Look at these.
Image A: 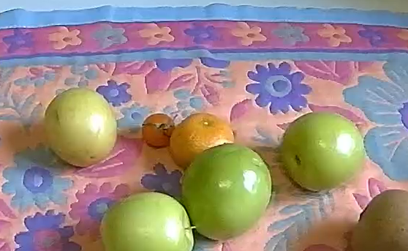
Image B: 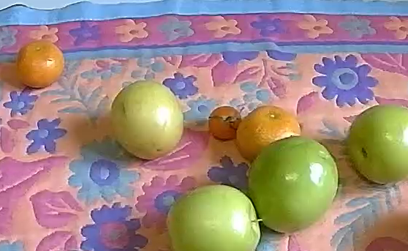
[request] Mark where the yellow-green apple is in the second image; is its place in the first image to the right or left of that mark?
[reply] Left
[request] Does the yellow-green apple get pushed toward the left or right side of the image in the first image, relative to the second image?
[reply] Left
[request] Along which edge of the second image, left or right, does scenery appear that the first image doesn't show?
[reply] Left
